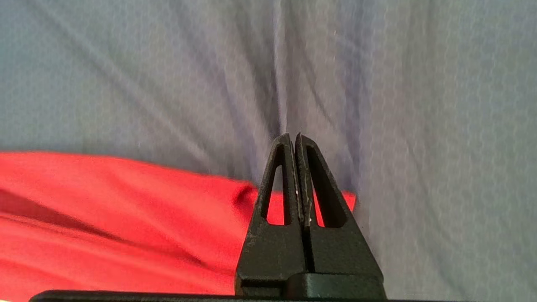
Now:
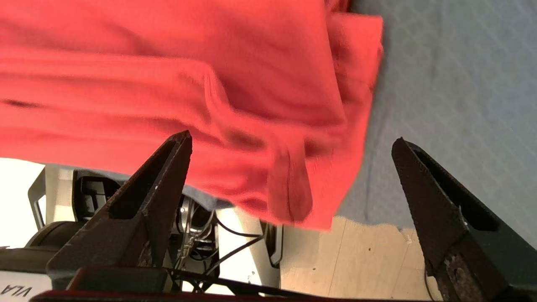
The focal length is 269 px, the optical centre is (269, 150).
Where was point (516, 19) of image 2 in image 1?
[475, 244]
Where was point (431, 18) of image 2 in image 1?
[409, 245]
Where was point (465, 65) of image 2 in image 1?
[446, 275]
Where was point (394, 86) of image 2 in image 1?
[391, 290]
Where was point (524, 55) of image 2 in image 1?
[491, 269]
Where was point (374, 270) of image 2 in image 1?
out of view
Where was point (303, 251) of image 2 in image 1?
out of view
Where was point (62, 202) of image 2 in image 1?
out of view
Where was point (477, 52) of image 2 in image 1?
[452, 266]
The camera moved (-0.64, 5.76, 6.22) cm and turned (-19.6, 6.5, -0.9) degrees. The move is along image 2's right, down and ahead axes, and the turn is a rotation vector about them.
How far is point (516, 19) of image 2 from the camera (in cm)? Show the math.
Match in image 1: (475, 244)
Lens distortion: small
Corrected for the turn = (475, 244) rotated by (19.6, -6.5, 0.9) degrees = (420, 148)
Disparity in y = 148 − 19 = 129 px
Pixels from centre = 148 − 150 = -2 px
Depth = (focal length × move down − pixels from centre × move ahead) / disparity = (269 × 5.76 − (-2) × 6.22) / 129 = (1549.44 − (-12.44)) / 129 = 1561.88 / 129 = 12.1 cm
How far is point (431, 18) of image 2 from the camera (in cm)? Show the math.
Match in image 1: (409, 245)
Lens distortion: small
Corrected for the turn = (409, 245) rotated by (19.6, -6.5, 0.9) degrees = (365, 149)
Disparity in y = 149 − 18 = 131 px
Pixels from centre = 149 − 150 = -1 px
Depth = (focal length × move down − pixels from centre × move ahead) / disparity = (269 × 5.76 − (-1) × 6.22) / 131 = (1549.44 − (-6.22)) / 131 = 1555.66 / 131 = 11.9 cm
